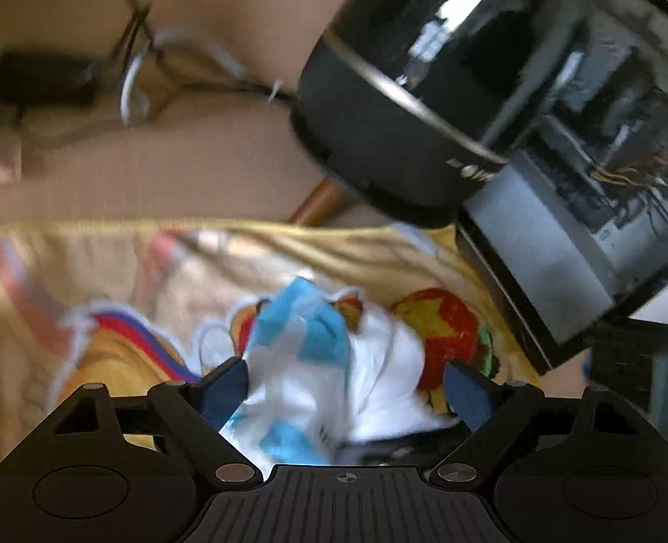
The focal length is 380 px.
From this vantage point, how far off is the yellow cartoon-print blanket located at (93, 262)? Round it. 20 centimetres
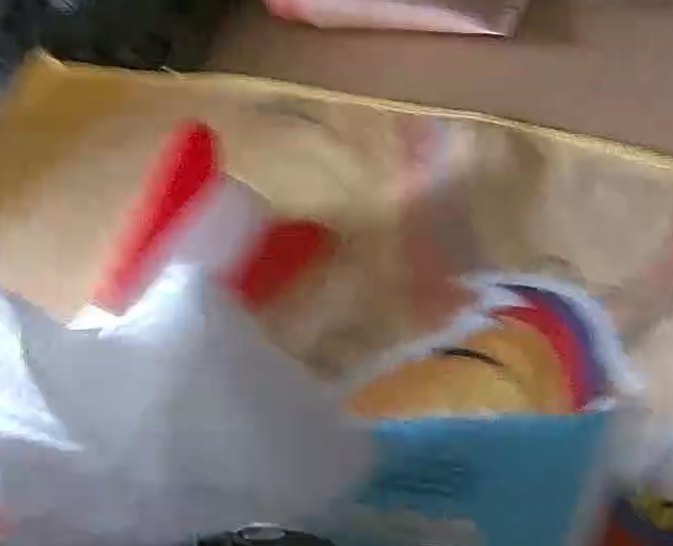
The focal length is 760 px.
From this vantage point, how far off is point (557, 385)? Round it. 20 centimetres
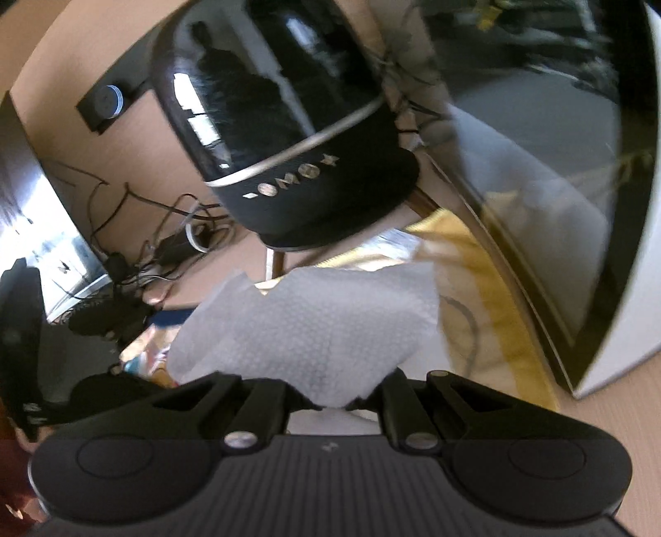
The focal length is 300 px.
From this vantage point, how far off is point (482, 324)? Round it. 20 centimetres
